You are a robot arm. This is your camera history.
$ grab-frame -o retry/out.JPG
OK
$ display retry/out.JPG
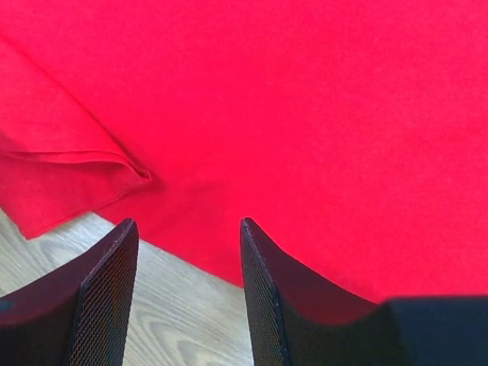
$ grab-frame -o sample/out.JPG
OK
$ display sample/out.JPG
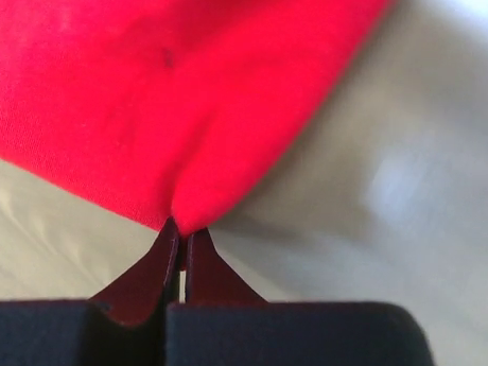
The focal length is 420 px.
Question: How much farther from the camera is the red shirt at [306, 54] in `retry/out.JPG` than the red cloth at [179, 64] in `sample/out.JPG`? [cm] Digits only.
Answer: 11

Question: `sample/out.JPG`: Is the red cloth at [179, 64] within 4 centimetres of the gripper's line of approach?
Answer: No.

